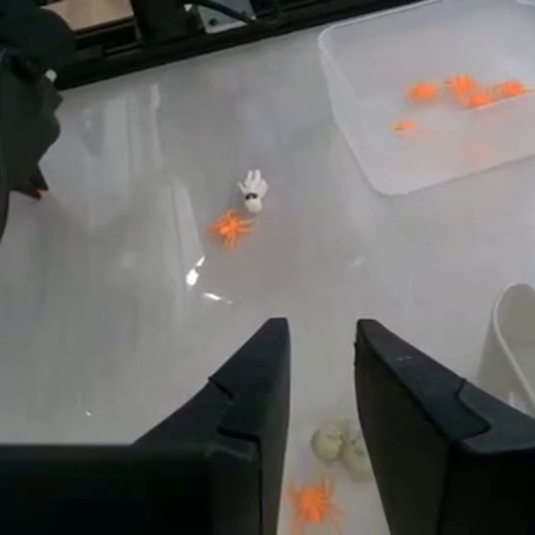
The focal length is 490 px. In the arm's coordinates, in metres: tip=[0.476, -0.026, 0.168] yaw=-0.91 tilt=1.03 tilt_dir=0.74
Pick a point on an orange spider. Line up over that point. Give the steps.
Orange spider: pixel (315, 511)
Where the gripper would land: (353, 504)
Offset right in the image: about -0.019 m
Offset up in the image: about -0.003 m
Image right, in the arm's axes = (cos(yaw), sin(yaw)) = (cos(-0.91), sin(-0.91)) = (0.614, -0.790)
Image up, in the arm's axes = (-sin(yaw), cos(yaw)) = (0.790, 0.614)
Move = offset right * image right + offset up * image up = -0.019 * (0.614, -0.790) + (-0.003) * (0.790, 0.614) = (-0.014, 0.013) m
Target = tip + move = (0.476, -0.026) + (-0.014, 0.013) = (0.462, -0.013) m
Length of the move = sqrt((-0.014)^2 + 0.013^2) = 0.019 m
Lined up before moving (within 0.02 m)? 0.019 < 0.02, so yes
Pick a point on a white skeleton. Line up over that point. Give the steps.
White skeleton: pixel (253, 187)
Where the gripper would land: (353, 504)
Offset right in the image: about -0.053 m
Offset up in the image: about 0.205 m
Image right, in the arm's axes = (cos(yaw), sin(yaw)) = (cos(-0.91), sin(-0.91)) = (0.614, -0.790)
Image up, in the arm's axes = (-sin(yaw), cos(yaw)) = (0.790, 0.614)
Move = offset right * image right + offset up * image up = -0.053 * (0.614, -0.790) + 0.205 * (0.790, 0.614) = (0.129, 0.168) m
Target = tip + move = (0.476, -0.026) + (0.129, 0.168) = (0.605, 0.142) m
Length of the move = sqrt(0.129^2 + 0.168^2) = 0.212 m
Lined up before moving (within 0.02 m)? 0.212 >= 0.02, so no
